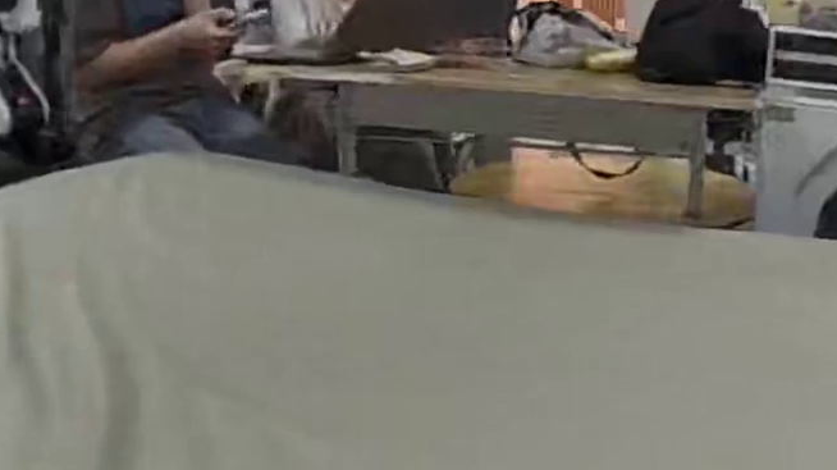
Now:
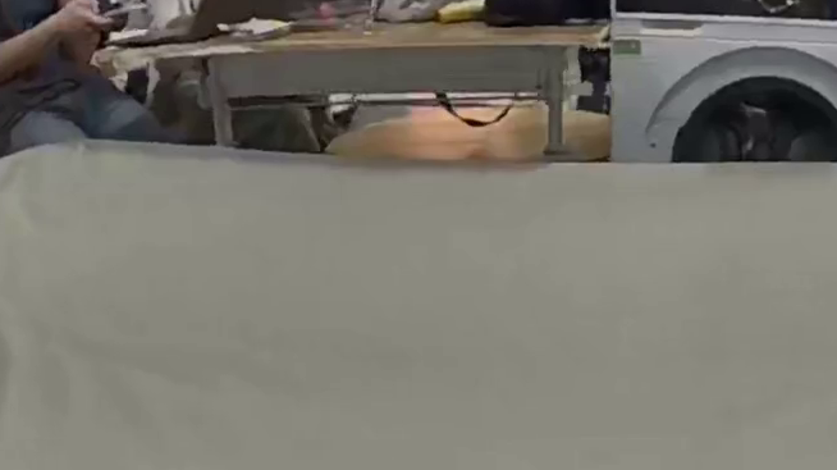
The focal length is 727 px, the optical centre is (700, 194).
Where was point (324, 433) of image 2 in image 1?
out of view
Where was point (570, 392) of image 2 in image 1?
out of view
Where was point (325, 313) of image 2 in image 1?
[513, 383]
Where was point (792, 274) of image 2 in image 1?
out of view
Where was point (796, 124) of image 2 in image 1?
out of view
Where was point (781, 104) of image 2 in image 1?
out of view
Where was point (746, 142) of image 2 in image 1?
out of view
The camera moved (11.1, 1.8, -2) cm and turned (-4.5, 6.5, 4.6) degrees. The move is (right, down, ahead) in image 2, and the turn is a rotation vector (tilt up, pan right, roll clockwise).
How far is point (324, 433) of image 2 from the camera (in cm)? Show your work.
In image 1: out of view, so can't triangulate
Depth by eye ≈ 37.6 cm
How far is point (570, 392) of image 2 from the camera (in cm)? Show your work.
In image 1: out of view, so can't triangulate
Depth by eye ≈ 44.1 cm
